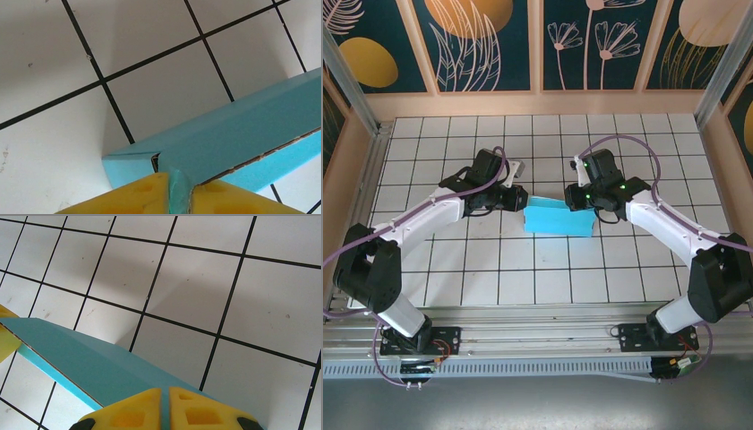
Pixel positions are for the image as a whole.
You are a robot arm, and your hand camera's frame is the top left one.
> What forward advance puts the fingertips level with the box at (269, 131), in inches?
About 0.6 in.
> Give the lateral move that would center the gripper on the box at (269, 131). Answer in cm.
3.3 cm right.
